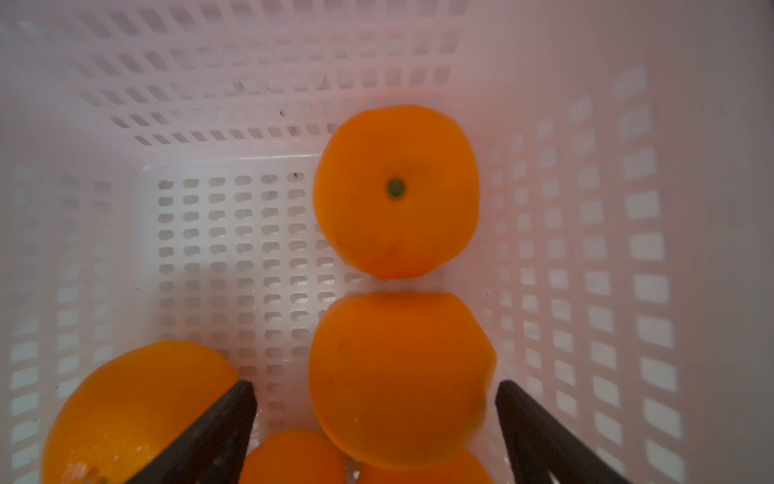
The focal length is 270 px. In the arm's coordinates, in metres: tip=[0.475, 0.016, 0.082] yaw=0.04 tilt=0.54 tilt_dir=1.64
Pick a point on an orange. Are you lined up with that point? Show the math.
Orange: pixel (396, 178)
Where the gripper would land: (375, 396)
Error right in the image ≈ 0.007 m
Error up in the image ≈ 0.073 m
Image right, in the arm's axes = (cos(yaw), sin(yaw)) = (cos(0.04), sin(0.04)) = (0.999, 0.040)
Image up, in the arm's axes = (-sin(yaw), cos(yaw)) = (-0.040, 0.999)
Move = error right × image right + error up × image up = 0.007 × (0.999, 0.040) + 0.073 × (-0.040, 0.999) = (0.004, 0.073) m
Goal = tip + move = (0.475, 0.016) + (0.004, 0.073) = (0.479, 0.089) m
Length of the move = √(0.004² + 0.073²) = 0.073 m
Lined up (within 0.02 m)? 0.073 ≥ 0.02, so no
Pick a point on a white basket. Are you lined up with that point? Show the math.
White basket: pixel (173, 109)
Where the gripper would land: (375, 396)
Error right in the image ≈ -0.100 m
Error up in the image ≈ 0.112 m
Image right, in the arm's axes = (cos(yaw), sin(yaw)) = (cos(0.04), sin(0.04)) = (0.999, 0.040)
Image up, in the arm's axes = (-sin(yaw), cos(yaw)) = (-0.040, 0.999)
Move = error right × image right + error up × image up = -0.100 × (0.999, 0.040) + 0.112 × (-0.040, 0.999) = (-0.104, 0.108) m
Goal = tip + move = (0.475, 0.016) + (-0.104, 0.108) = (0.371, 0.124) m
Length of the move = √((-0.104)² + 0.108²) = 0.150 m
Lined up (within 0.02 m)? 0.150 ≥ 0.02, so no
